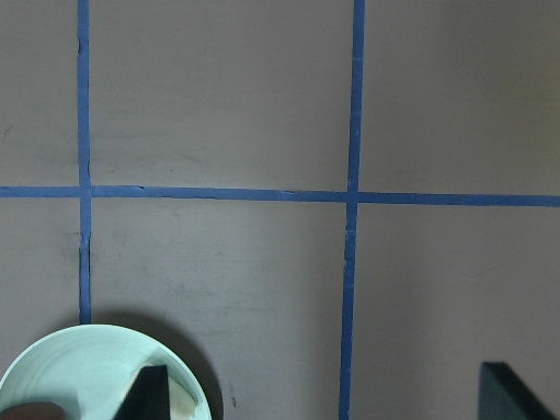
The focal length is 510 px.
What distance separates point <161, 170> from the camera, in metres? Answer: roughly 0.458 m
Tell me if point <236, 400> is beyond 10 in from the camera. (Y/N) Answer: Y
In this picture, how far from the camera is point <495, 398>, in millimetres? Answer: roughly 137 mm
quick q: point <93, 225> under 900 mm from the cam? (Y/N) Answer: Y
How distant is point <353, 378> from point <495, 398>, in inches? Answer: roughly 14.1 in
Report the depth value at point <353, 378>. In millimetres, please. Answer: roughly 478 mm
